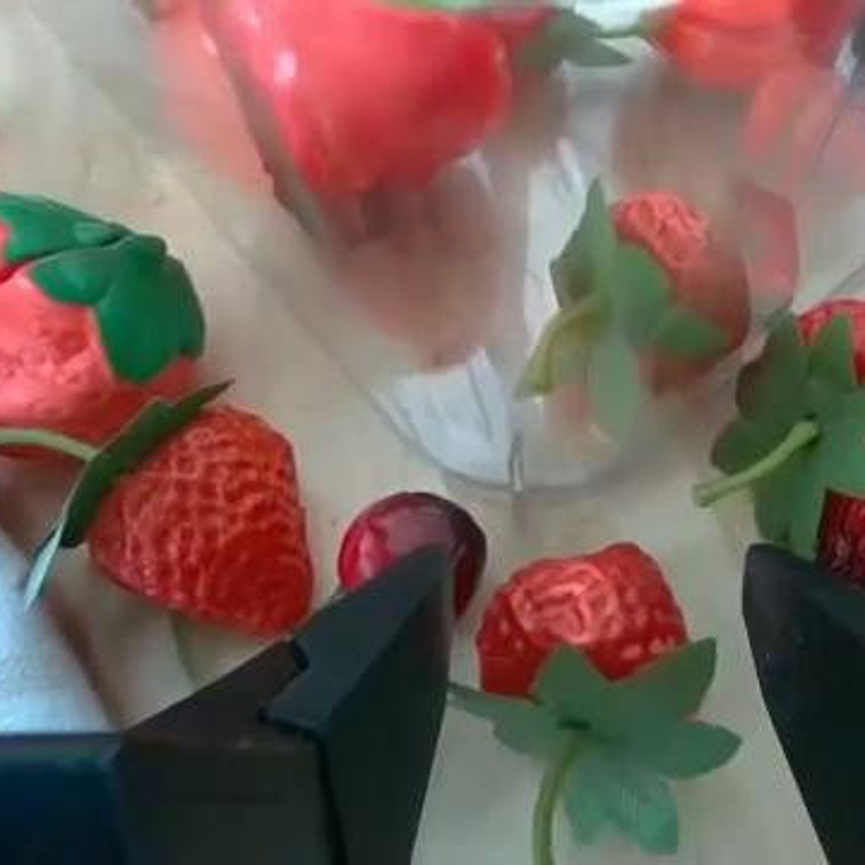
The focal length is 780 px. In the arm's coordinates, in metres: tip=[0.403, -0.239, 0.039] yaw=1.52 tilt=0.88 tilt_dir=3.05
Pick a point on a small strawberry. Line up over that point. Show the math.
Small strawberry: pixel (580, 611)
Where the gripper would land: (602, 575)
Offset right in the image: about -0.004 m
Offset up in the image: about -0.006 m
Image right, in the arm's axes = (cos(yaw), sin(yaw)) = (cos(1.52), sin(1.52)) = (0.051, 0.999)
Image up, in the arm's axes = (-sin(yaw), cos(yaw)) = (-0.999, 0.051)
Move = offset right * image right + offset up * image up = -0.004 * (0.051, 0.999) + (-0.006) * (-0.999, 0.051) = (0.006, -0.004) m
New position = tip + move = (0.403, -0.239) + (0.006, -0.004) = (0.409, -0.243) m
Distance to move = sqrt(0.006^2 + (-0.004)^2) = 0.007 m
Already lined up (within 0.02 m)? 0.007 < 0.02, so yes
